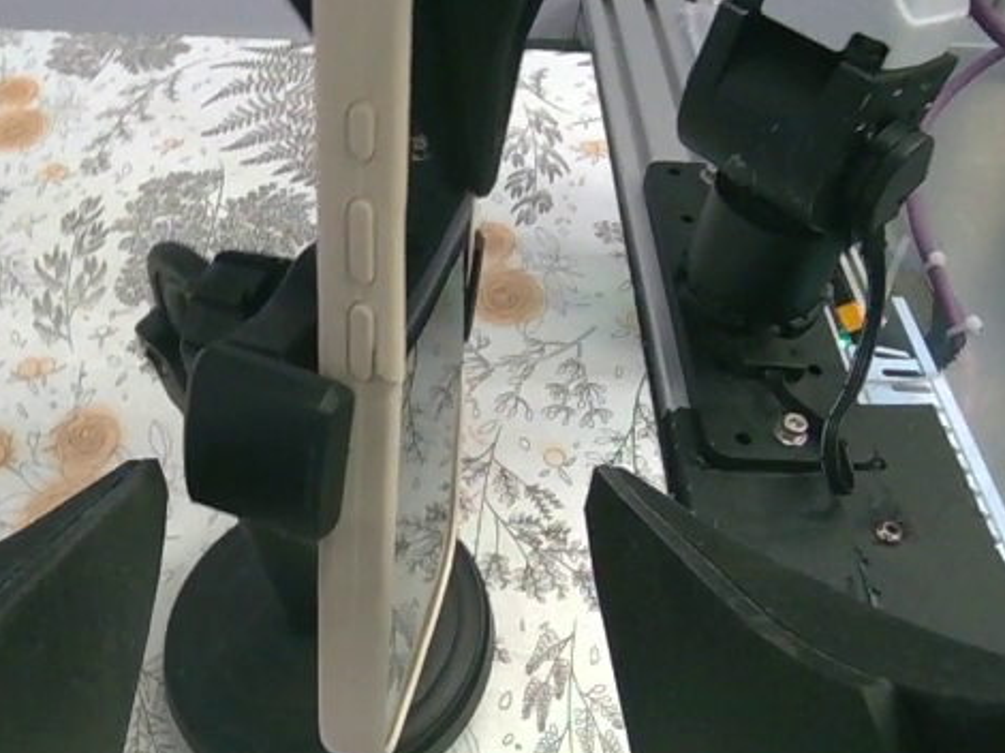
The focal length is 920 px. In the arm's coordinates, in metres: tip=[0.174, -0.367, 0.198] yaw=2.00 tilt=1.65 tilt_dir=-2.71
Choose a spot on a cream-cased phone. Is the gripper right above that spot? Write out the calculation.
Cream-cased phone: at (360, 572)
Where the gripper would land: (380, 482)
Error right in the image: about -0.003 m
Error up in the image: about -0.015 m
Image right, in the arm's axes = (cos(yaw), sin(yaw)) = (cos(2.00), sin(2.00)) = (-0.416, 0.909)
Image up, in the arm's axes = (-sin(yaw), cos(yaw)) = (-0.909, -0.416)
Move = error right * image right + error up * image up = -0.003 * (-0.416, 0.909) + (-0.015) * (-0.909, -0.416) = (0.015, 0.004) m
Goal = tip + move = (0.174, -0.367) + (0.015, 0.004) = (0.189, -0.363) m
Distance to move = sqrt(0.015^2 + 0.004^2) = 0.016 m
Lined up (within 0.02 m)? 0.016 < 0.02, so yes
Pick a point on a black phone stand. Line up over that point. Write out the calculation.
Black phone stand: at (234, 388)
Where the gripper would land: (380, 482)
Error right in the image: about -0.020 m
Error up in the image: about -0.005 m (measured in the arm's xy plane; from this camera angle, the point appears above the landing spot)
Image right, in the arm's axes = (cos(yaw), sin(yaw)) = (cos(2.00), sin(2.00)) = (-0.416, 0.909)
Image up, in the arm's axes = (-sin(yaw), cos(yaw)) = (-0.909, -0.416)
Move = error right * image right + error up * image up = -0.020 * (-0.416, 0.909) + (-0.005) * (-0.909, -0.416) = (0.013, -0.016) m
Goal = tip + move = (0.174, -0.367) + (0.013, -0.016) = (0.187, -0.383) m
Distance to move = sqrt(0.013^2 + (-0.016)^2) = 0.021 m
Lined up already (within 0.02 m)? 0.021 >= 0.02, so no
